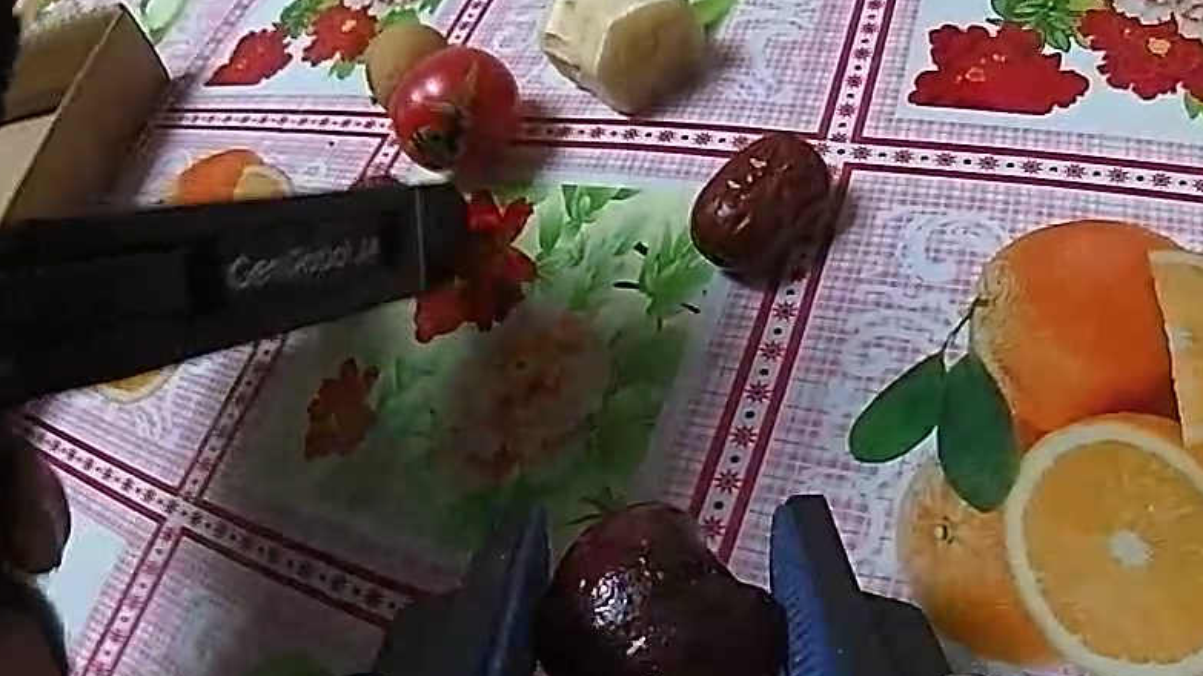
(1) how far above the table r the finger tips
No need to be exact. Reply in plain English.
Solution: I'd estimate 3 cm.
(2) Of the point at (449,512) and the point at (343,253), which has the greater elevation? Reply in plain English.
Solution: The point at (343,253) is higher.
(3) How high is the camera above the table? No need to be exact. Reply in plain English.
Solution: It's 15 cm up.
